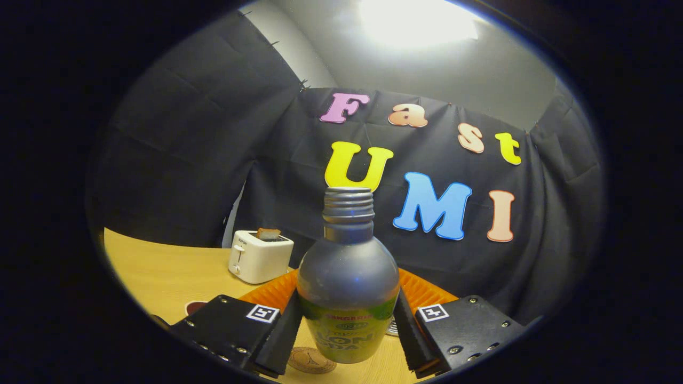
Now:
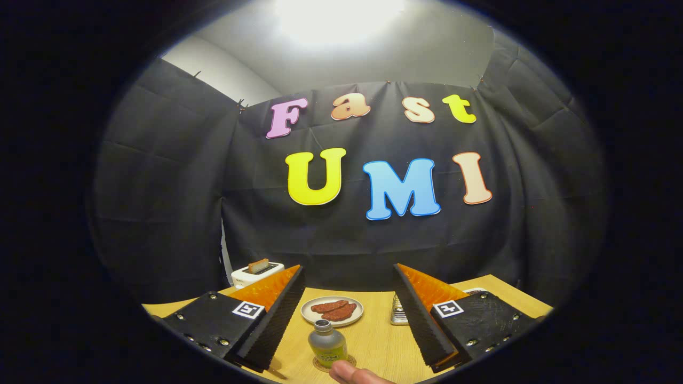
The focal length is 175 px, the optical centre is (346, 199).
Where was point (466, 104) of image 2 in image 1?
[516, 145]
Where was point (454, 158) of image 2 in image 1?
[491, 193]
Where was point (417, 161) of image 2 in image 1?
[457, 185]
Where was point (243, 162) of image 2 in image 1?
[289, 136]
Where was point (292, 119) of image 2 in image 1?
[350, 111]
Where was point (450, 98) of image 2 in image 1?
[503, 135]
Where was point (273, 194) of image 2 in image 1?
[308, 173]
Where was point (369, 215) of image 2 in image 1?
[395, 222]
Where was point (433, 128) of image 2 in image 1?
[480, 159]
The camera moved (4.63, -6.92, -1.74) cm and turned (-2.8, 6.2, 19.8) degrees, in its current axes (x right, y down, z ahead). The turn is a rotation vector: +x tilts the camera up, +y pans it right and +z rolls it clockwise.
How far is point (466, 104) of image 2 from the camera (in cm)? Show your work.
Same point in image 1: (516, 145)
Lens distortion: too large to triangulate
Depth: about 74.6 cm
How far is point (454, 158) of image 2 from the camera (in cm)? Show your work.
Same point in image 1: (491, 193)
Lens distortion: too large to triangulate
Depth: about 70.8 cm
